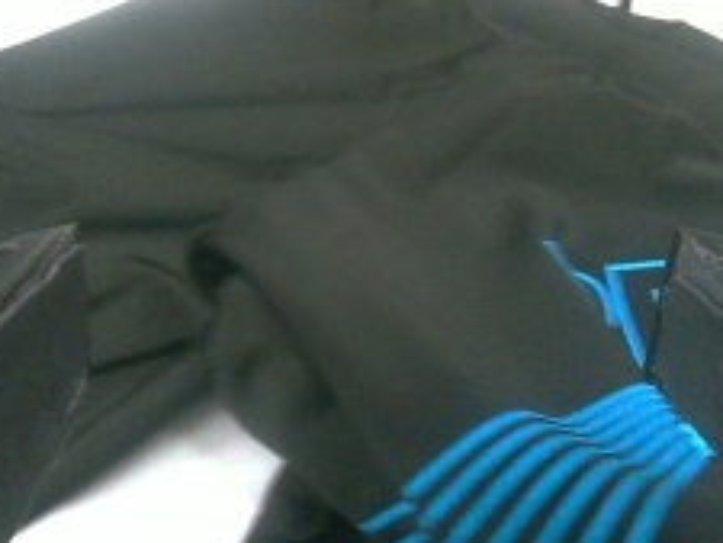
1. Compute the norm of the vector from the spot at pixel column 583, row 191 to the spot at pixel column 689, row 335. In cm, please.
around 17.1 centimeters
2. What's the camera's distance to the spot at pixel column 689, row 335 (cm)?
around 9.3 centimeters
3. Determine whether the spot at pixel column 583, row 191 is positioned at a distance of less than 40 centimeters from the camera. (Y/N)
Y
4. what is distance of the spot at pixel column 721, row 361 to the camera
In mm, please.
around 86 millimeters
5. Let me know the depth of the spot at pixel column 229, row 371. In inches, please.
around 7.7 inches
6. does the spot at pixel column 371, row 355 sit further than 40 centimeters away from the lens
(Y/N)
N
